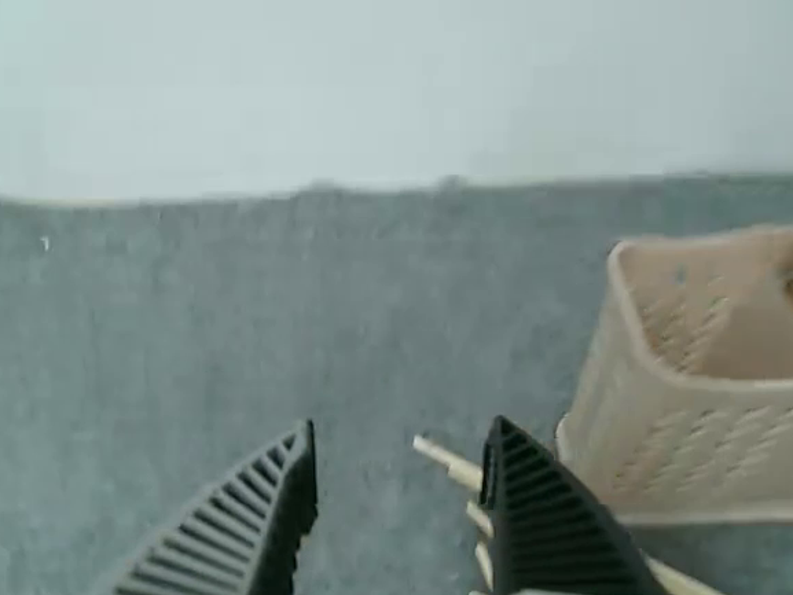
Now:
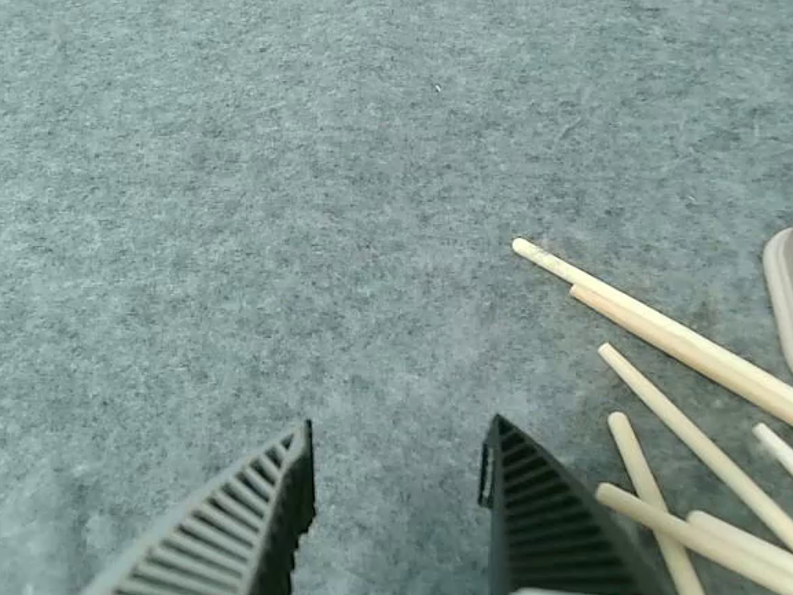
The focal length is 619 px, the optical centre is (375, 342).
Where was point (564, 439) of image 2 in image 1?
[451, 562]
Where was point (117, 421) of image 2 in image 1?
hidden
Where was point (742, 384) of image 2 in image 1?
hidden
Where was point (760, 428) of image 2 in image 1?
hidden
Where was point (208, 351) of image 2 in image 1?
hidden
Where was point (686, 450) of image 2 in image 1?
hidden
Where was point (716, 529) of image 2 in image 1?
out of view
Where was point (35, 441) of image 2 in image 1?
out of view
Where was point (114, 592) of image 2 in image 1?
on the gripper
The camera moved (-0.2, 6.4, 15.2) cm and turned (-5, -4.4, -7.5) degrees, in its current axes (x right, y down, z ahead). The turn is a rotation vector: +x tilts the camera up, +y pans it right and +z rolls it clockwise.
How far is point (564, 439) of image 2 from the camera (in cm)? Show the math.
Match in image 1: (451, 562)
Lens distortion: small
Corrected for the turn = (451, 562) rotated by (5, 4.4, 7.5) degrees = (471, 516)
Disparity in x = 471 − 564 = -93 px
Pixels from centre = 471 − 375 = 96 px
Depth = (focal length × move right − pixels from centre × move ahead) ÷ disparity = (619 × (-0.2) − 96 × 15.2) ÷ (-93) = (-123.8 − 1459.2) ÷ (-93) = -1583 ÷ (-93) = 17.0 cm
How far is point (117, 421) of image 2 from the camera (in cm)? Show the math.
Match in image 1: hidden, so can't triangulate
Depth by eye ≈ 18.9 cm
